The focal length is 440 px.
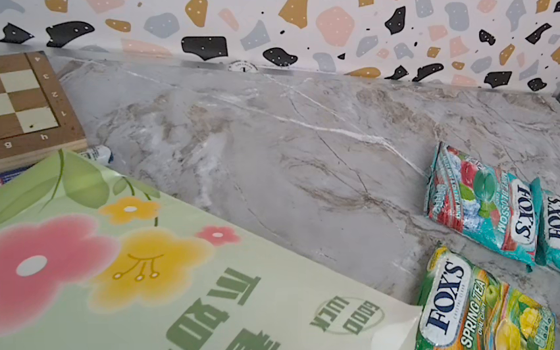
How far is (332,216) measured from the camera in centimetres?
48.2

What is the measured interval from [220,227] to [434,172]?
0.350m

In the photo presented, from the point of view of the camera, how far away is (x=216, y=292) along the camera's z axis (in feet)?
0.656

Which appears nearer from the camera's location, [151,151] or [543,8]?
[151,151]

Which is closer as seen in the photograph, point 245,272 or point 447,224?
point 245,272

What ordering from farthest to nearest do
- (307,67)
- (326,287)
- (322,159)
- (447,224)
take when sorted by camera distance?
1. (307,67)
2. (322,159)
3. (447,224)
4. (326,287)

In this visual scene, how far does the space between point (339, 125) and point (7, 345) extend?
43.7cm

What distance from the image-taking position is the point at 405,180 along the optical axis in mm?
536

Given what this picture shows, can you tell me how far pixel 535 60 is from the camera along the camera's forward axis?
0.714 metres

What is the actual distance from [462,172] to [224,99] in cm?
30.1

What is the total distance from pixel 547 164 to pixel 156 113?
551mm

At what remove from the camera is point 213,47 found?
615 millimetres

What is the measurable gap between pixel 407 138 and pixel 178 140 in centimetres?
29.0

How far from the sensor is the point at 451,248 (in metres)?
0.451

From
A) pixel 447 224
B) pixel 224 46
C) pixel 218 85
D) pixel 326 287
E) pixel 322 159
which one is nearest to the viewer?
pixel 326 287

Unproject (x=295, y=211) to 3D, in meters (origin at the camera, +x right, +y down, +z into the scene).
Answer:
(0.021, 0.036, 0.478)

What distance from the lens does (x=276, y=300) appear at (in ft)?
0.630

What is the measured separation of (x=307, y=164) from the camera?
52.1cm

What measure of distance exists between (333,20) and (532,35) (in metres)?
0.358

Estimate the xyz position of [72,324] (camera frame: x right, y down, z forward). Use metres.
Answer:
(-0.076, 0.053, 0.194)

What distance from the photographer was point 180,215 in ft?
0.821

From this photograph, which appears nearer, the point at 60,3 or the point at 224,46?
the point at 60,3

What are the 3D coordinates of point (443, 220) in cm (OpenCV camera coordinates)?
(18.8, 4.9, 48.2)
